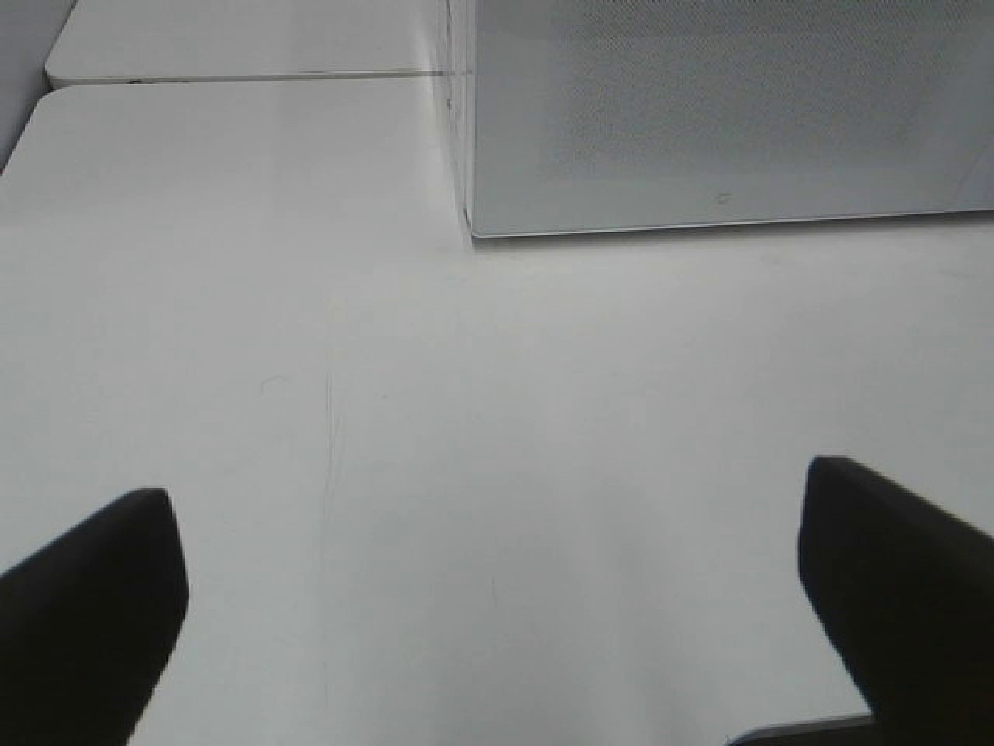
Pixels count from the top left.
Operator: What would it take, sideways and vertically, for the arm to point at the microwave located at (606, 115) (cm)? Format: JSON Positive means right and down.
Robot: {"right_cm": 7.3, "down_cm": -3.4}
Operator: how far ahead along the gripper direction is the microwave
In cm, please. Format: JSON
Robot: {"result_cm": 37.9}
